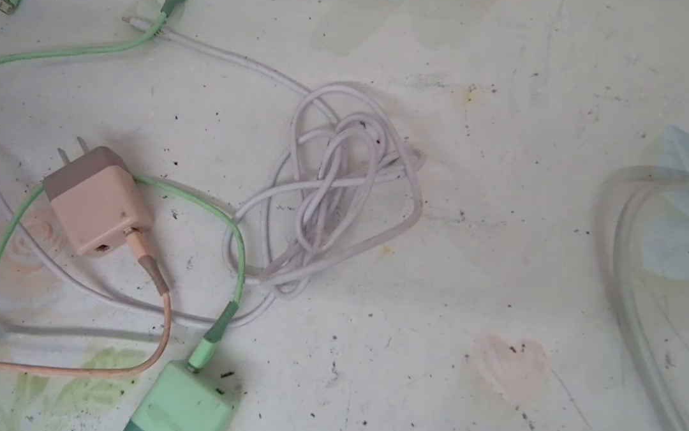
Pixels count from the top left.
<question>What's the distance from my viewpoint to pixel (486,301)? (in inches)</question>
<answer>9.5 inches</answer>
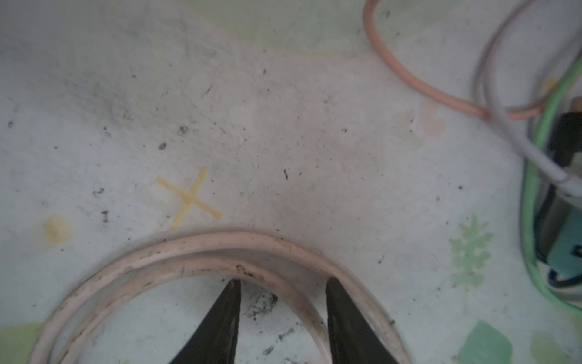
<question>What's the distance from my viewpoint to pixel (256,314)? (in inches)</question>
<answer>4.0 inches</answer>
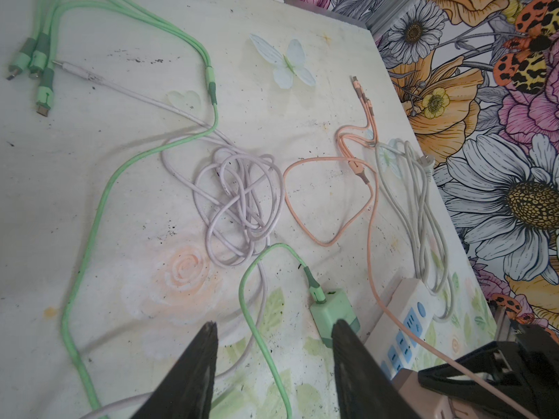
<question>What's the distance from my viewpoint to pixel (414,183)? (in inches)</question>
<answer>18.0 inches</answer>
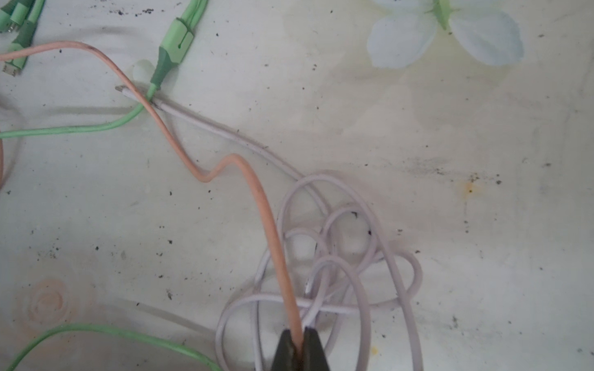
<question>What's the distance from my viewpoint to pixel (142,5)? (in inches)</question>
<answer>7.6 inches</answer>
